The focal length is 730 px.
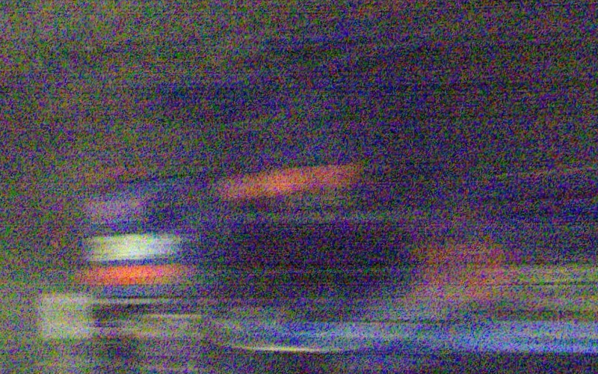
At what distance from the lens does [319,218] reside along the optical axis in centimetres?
837

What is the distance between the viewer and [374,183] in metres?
9.08

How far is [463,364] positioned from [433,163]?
323 centimetres

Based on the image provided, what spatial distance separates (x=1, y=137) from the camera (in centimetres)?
1220

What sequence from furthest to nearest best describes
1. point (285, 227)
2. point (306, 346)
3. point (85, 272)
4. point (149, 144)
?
point (85, 272) → point (149, 144) → point (285, 227) → point (306, 346)

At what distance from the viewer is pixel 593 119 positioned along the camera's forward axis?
9382 mm

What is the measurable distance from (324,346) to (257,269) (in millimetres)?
1909

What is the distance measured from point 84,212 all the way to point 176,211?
4.01 metres

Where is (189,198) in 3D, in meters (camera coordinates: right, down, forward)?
(-1.31, 0.12, 8.80)

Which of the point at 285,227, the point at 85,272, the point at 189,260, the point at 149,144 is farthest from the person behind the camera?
the point at 85,272

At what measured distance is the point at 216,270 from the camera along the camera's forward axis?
857cm

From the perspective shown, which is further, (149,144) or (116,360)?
(149,144)

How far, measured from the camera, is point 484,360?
7567 mm

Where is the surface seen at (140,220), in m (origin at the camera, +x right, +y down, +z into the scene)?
(-1.89, 0.36, 8.61)

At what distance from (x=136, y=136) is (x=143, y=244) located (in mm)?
3200

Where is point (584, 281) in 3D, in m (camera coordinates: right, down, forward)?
(2.67, 0.90, 7.57)

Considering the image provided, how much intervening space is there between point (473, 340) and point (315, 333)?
5.12 feet

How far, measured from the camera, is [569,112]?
30.9 feet

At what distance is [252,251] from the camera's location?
9.84 m

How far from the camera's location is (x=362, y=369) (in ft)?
25.0

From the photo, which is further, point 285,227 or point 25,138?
point 25,138

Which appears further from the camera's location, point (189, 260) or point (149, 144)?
point (149, 144)

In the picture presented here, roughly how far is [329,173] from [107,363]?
351 cm
